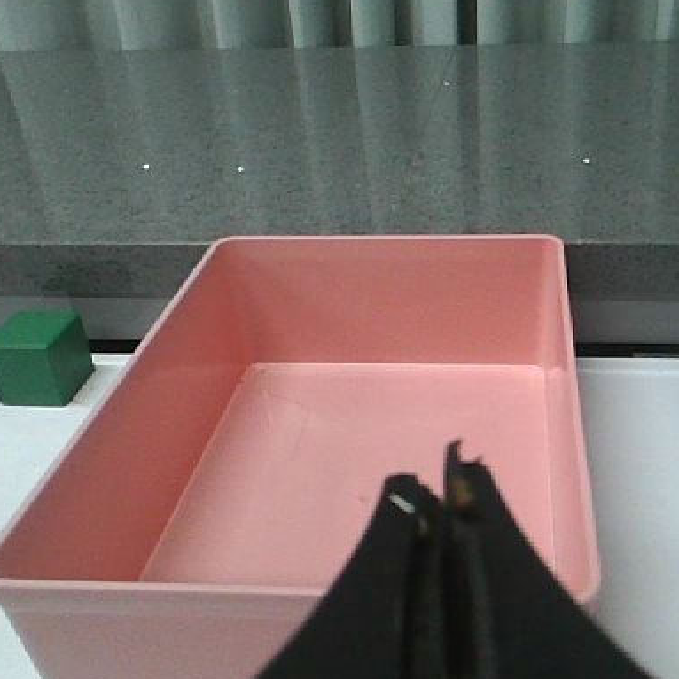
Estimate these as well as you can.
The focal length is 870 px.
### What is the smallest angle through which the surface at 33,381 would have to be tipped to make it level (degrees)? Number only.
90

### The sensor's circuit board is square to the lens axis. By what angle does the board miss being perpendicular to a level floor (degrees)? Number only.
31

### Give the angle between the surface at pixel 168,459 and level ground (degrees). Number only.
87

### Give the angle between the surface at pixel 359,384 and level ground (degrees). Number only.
0

